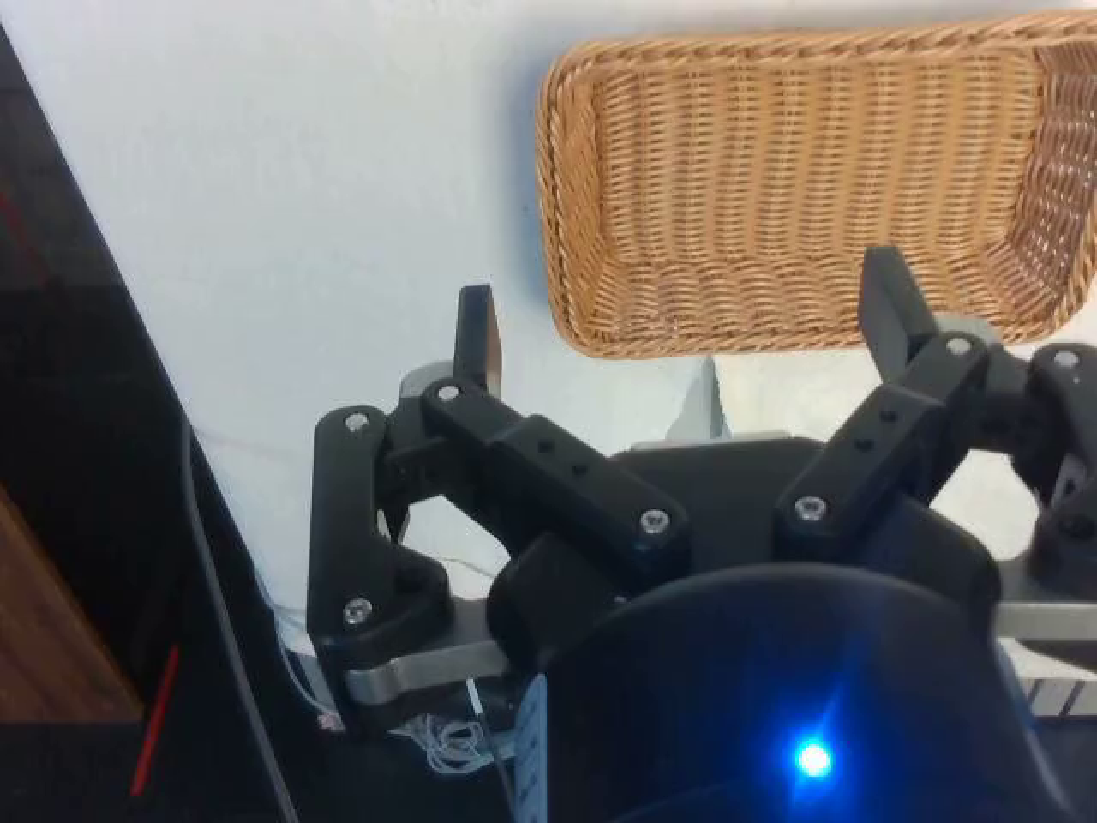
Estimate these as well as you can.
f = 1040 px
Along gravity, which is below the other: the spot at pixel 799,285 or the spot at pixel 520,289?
the spot at pixel 520,289
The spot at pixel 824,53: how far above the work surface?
about 58 mm
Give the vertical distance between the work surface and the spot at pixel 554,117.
about 67 mm
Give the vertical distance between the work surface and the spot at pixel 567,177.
about 54 mm
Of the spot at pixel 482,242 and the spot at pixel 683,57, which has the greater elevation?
the spot at pixel 683,57
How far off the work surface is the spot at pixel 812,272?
about 18 mm
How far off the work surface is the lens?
about 530 mm
